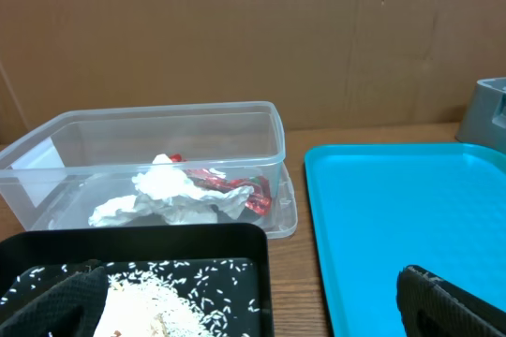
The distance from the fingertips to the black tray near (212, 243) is 22.8 centimetres.
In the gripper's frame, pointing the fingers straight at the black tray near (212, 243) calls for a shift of 4.3 centimetres to the left and 13.6 centimetres down.
